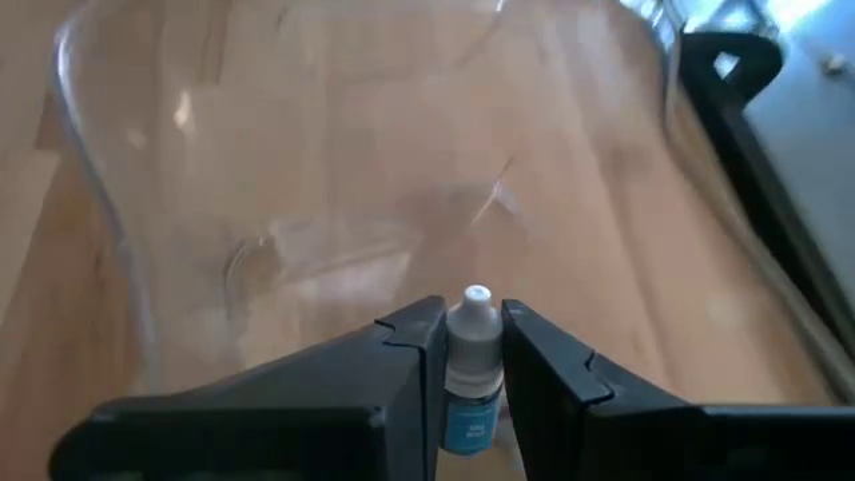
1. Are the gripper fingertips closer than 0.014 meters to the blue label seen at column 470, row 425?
No
